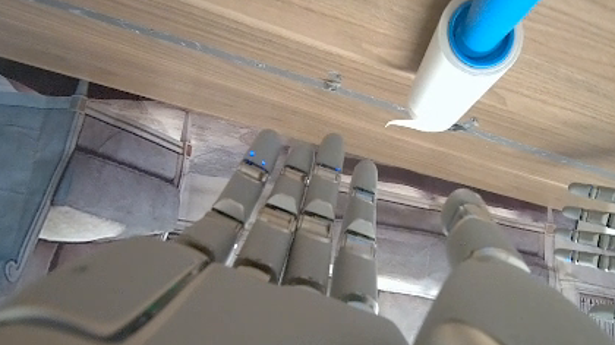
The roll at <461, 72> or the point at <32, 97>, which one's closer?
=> The roll at <461, 72>.
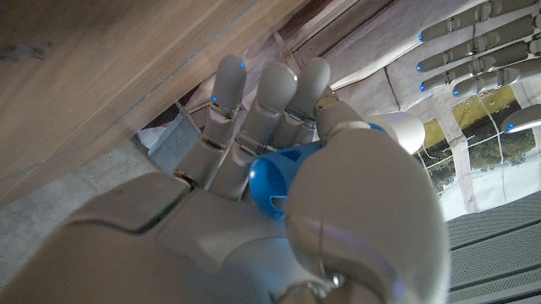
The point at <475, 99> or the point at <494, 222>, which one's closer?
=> The point at <475, 99>.
